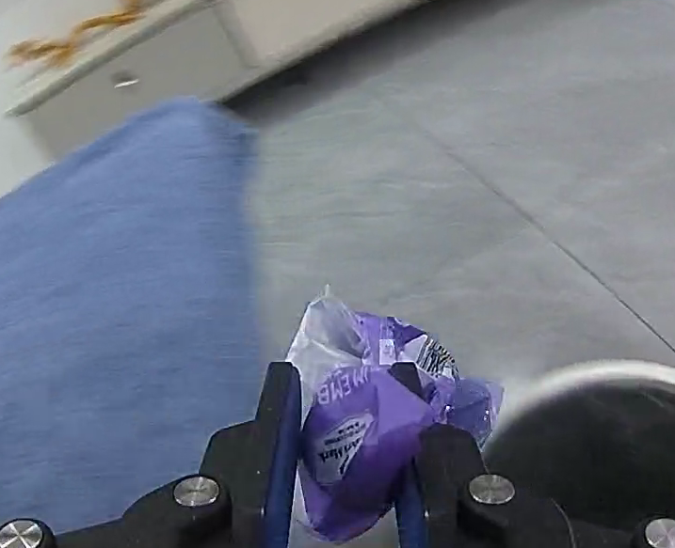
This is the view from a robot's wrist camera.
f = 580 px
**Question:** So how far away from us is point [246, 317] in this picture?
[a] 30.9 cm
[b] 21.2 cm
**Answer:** a

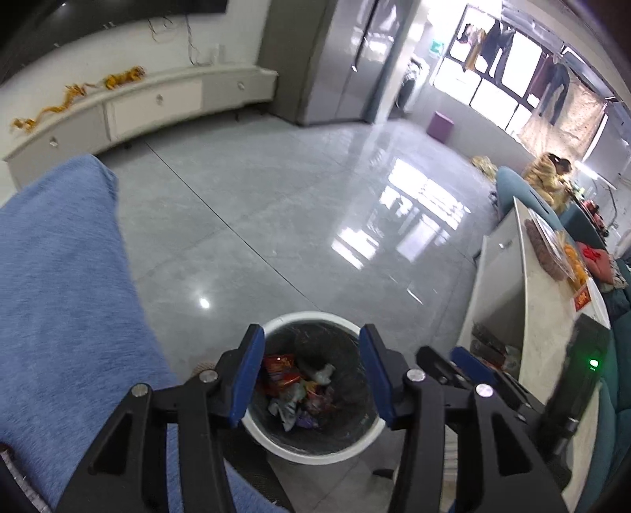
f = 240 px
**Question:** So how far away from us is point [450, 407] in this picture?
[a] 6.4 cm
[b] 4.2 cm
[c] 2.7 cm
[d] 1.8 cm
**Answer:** a

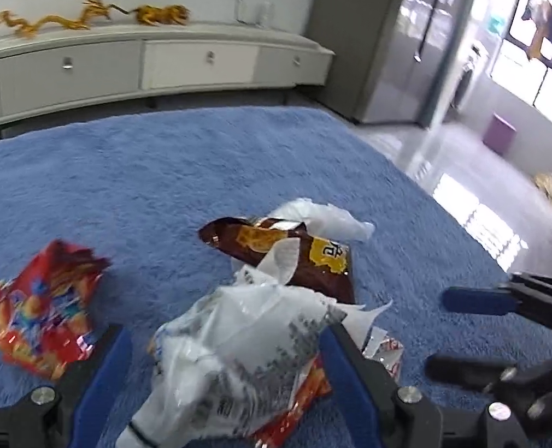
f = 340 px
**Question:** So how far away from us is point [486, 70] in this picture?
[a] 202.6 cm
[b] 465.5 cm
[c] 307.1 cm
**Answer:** c

